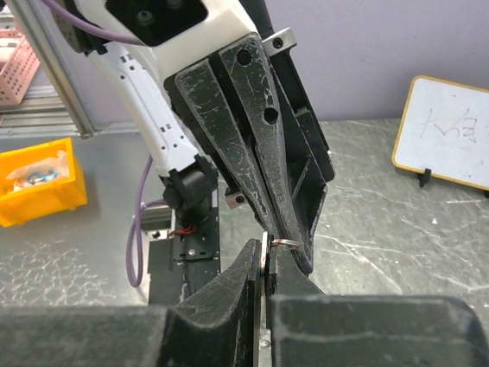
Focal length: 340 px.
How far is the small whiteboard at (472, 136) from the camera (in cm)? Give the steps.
Actual size ≈ 21.1 cm
Opposite edges: (460, 183), (484, 90)
Size in the image = √((484 - 460)² + (183 - 90)²) = 96 px
Depth = focal length · actual size / size in the image = 340 · 21.1 / 96 = 74.7 cm
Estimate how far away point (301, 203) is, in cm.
18.4
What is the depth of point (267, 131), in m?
0.173
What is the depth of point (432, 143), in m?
0.738
